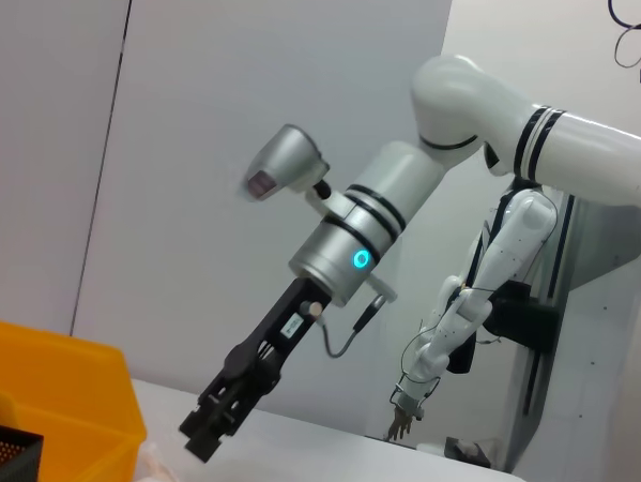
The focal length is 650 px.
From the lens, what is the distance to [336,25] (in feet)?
2.616

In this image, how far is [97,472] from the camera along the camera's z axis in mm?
433

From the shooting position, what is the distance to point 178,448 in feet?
2.090

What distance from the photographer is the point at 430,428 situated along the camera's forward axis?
2.545 m

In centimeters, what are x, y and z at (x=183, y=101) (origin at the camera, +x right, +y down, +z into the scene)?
(-17.2, -17.5, 81.7)

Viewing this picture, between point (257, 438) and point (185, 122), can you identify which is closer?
point (257, 438)

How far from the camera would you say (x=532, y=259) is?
1.837 m

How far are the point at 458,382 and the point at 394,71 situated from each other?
1.948 meters

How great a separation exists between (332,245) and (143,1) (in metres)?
0.447

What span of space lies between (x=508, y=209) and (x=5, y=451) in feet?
5.589

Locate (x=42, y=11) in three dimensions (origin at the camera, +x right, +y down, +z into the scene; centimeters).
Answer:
(-29.4, -24.3, 69.2)

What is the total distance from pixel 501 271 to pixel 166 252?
1213 mm

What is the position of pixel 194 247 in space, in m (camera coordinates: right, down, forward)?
(-0.160, 0.009, 0.822)

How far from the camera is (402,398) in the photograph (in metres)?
1.973

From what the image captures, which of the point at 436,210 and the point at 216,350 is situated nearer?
the point at 216,350

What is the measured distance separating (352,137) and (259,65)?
0.479 feet

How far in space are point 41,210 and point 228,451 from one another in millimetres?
369

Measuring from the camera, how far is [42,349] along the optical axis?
508mm

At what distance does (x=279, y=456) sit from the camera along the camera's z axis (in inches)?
26.14

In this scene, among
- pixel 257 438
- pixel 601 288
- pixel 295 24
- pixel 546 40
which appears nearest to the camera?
pixel 257 438

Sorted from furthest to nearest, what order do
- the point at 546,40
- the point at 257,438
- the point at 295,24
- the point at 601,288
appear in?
the point at 546,40, the point at 601,288, the point at 295,24, the point at 257,438

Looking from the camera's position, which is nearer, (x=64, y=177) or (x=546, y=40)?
(x=64, y=177)

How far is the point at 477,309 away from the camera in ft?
6.054
